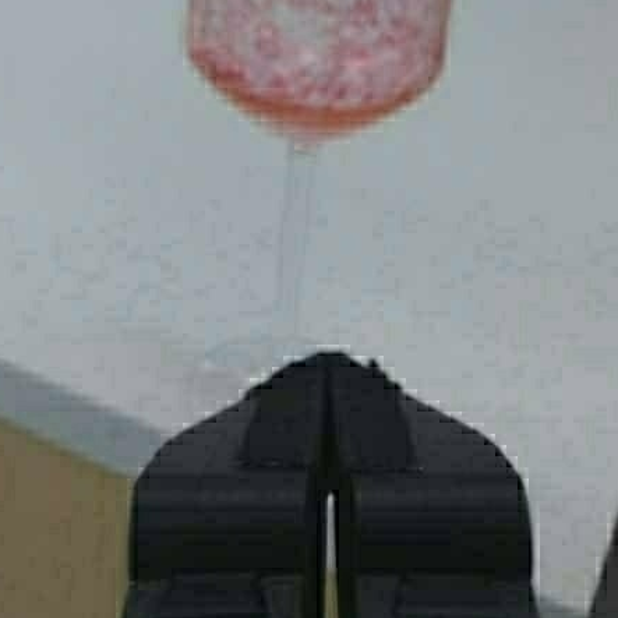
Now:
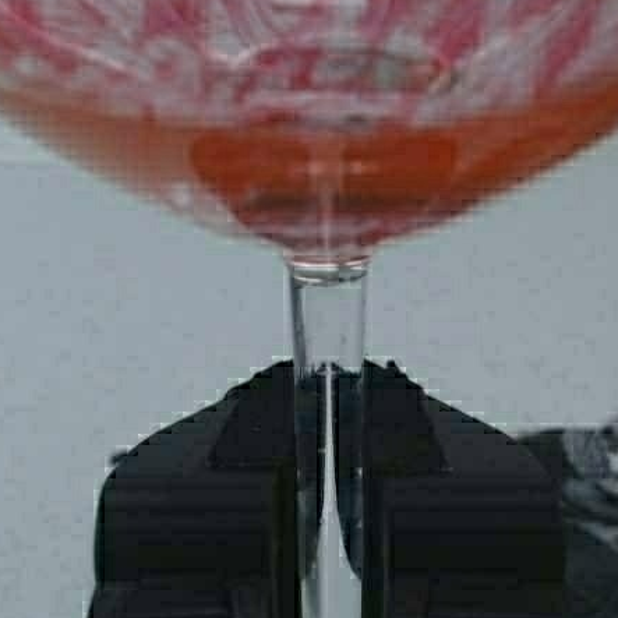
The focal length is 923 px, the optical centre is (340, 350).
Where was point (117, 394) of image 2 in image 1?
hidden
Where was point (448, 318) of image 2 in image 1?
[486, 97]
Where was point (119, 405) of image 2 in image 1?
hidden
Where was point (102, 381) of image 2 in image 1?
hidden
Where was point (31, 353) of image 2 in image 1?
hidden
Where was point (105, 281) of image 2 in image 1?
hidden
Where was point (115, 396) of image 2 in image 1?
hidden
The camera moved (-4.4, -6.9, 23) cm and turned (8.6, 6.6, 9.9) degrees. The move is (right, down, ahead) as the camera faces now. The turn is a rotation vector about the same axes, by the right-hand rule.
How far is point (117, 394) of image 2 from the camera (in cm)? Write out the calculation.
Same point in image 1: hidden, so can't triangulate
Depth by eye ≈ 35.2 cm
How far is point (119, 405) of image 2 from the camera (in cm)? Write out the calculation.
Same point in image 1: hidden, so can't triangulate
Depth by eye ≈ 34.5 cm
